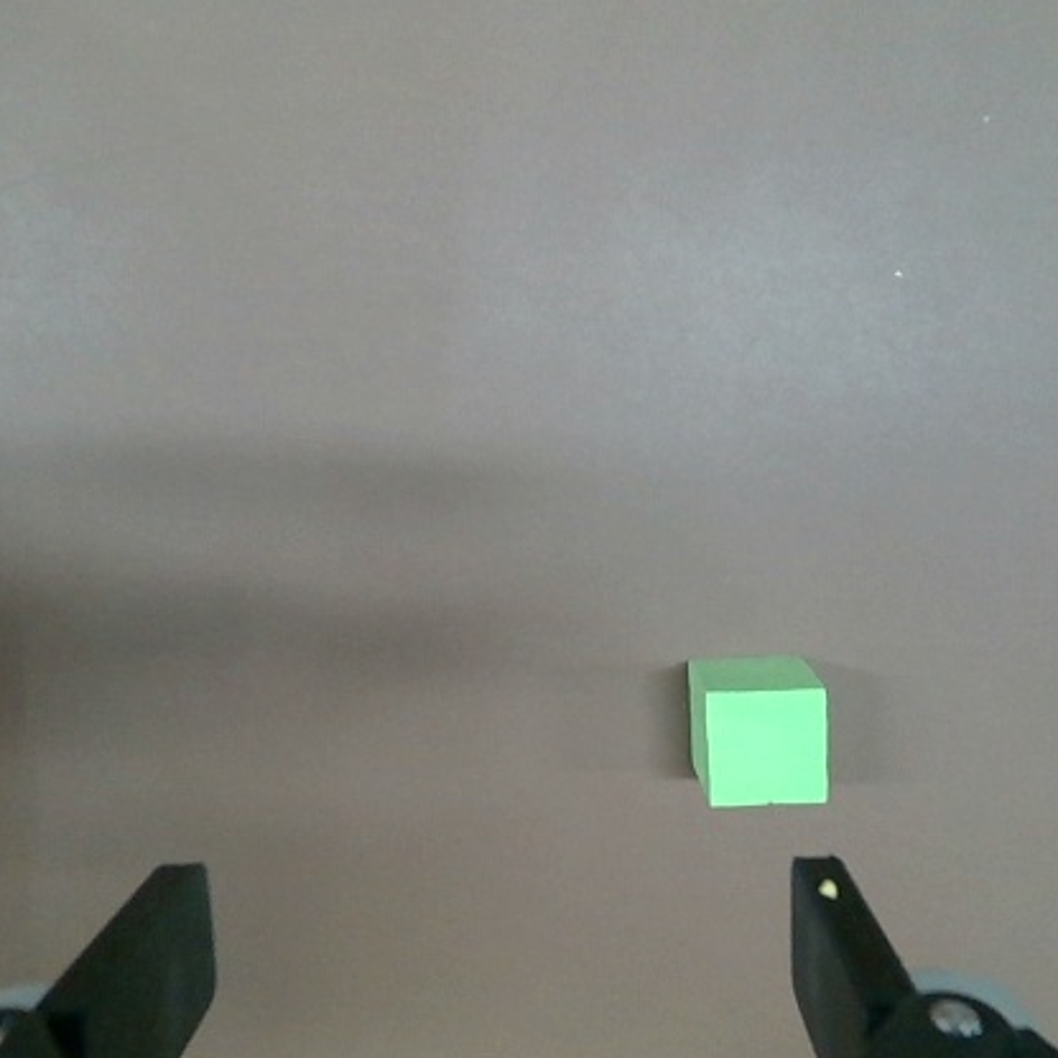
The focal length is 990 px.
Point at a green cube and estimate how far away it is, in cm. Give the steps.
Location: (758, 712)
Opposite edges: (756, 659), (762, 805)
Apparent size = sqrt((762 - 756)^2 + (805 - 659)^2) = 146 px
Physical size: about 7.4 cm
Depth = focal length * physical size / apparent size = 990 * 7.4 / 146 = 50.2 cm
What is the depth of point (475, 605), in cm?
53.9
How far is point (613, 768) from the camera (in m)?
0.55
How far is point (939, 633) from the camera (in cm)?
53.6
